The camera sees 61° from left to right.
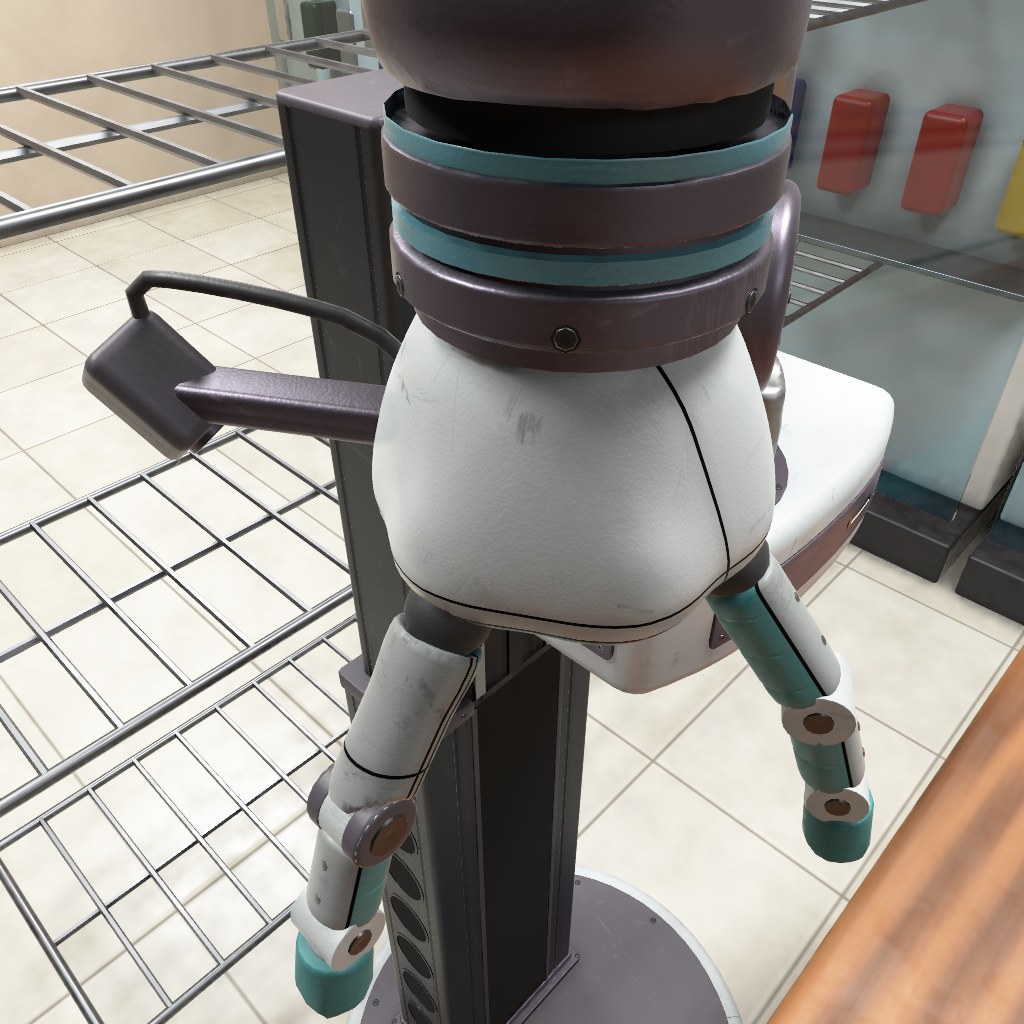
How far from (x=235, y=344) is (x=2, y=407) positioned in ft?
2.517

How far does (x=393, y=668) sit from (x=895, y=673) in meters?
1.965

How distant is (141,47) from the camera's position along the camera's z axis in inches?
154.65

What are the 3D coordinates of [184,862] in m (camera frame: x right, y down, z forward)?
(-0.579, 0.620, 1.548)

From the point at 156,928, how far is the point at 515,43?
5.440 feet

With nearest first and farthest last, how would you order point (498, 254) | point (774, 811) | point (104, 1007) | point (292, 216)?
1. point (498, 254)
2. point (104, 1007)
3. point (774, 811)
4. point (292, 216)

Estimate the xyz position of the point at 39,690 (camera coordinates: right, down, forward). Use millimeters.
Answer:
(-1005, 379, 1860)

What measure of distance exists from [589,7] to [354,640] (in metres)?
1.948

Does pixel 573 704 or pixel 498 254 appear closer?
pixel 498 254

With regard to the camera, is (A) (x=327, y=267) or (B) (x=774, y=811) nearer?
(A) (x=327, y=267)

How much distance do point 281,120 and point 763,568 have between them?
392 millimetres

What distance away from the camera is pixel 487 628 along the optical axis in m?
0.156

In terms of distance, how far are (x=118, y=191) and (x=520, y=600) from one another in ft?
2.208

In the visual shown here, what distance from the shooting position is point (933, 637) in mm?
1979

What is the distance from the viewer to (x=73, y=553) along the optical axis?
7.269 feet

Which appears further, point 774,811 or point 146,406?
point 774,811

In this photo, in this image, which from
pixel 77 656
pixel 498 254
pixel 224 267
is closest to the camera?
pixel 498 254

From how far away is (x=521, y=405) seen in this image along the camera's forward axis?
12.8cm

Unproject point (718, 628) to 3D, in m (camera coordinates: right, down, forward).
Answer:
(0.106, 0.060, 0.449)

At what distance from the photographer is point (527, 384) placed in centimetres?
12.8

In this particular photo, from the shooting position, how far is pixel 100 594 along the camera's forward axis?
1075mm

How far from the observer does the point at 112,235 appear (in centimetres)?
398.1

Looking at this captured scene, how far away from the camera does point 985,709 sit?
2.904 feet
